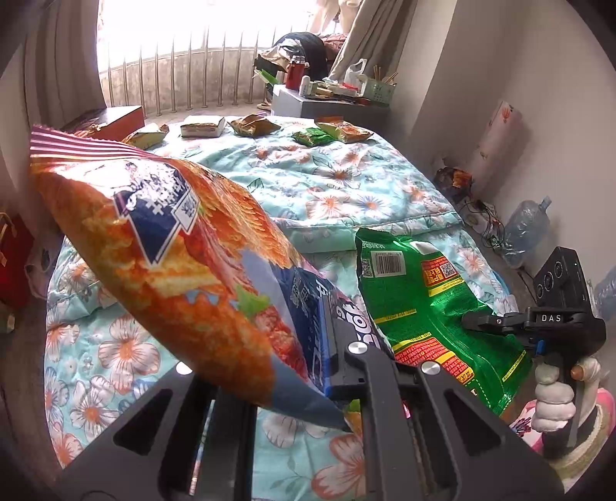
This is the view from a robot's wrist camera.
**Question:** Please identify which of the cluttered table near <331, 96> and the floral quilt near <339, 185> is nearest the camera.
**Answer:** The floral quilt.

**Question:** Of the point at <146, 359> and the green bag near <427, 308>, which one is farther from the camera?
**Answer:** The green bag near <427, 308>.

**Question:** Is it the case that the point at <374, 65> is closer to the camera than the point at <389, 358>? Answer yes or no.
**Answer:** No.

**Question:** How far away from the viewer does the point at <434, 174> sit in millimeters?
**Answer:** Approx. 1380 millimeters.

